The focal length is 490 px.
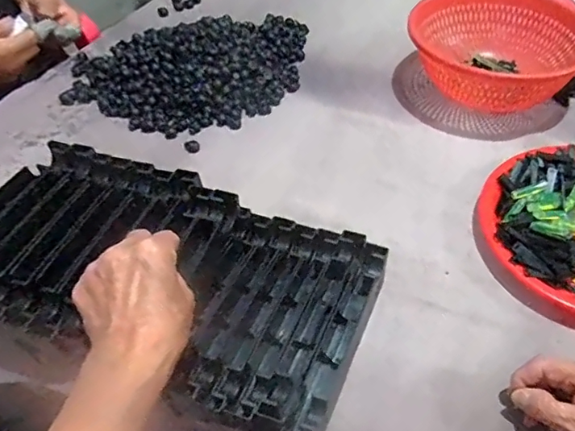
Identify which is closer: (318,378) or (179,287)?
(179,287)

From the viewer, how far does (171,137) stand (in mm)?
714

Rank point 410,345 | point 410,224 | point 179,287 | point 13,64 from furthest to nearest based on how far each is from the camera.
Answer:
point 13,64 → point 410,224 → point 410,345 → point 179,287

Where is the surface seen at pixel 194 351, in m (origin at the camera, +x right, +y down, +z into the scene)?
(-0.075, 0.116, 0.425)

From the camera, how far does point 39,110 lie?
77.5cm

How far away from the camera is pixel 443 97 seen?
0.719 m

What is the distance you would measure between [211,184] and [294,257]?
219mm

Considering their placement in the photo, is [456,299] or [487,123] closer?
[456,299]

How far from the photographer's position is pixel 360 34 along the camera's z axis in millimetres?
835

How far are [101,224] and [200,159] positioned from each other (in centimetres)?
21.1

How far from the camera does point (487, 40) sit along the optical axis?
0.792m

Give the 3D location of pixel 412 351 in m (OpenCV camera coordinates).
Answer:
(0.122, 0.133, 0.453)

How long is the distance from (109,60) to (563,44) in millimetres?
682

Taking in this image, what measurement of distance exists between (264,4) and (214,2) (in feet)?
0.289

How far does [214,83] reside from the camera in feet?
2.449

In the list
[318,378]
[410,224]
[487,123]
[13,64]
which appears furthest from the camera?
[13,64]

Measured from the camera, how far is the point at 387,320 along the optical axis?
48.0 cm

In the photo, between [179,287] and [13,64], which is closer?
[179,287]

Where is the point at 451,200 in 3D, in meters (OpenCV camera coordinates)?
(0.202, -0.018, 0.577)

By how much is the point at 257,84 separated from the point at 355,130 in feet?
0.543

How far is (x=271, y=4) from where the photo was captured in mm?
968

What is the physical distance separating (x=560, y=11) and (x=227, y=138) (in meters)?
0.513

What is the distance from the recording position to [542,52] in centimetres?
73.4
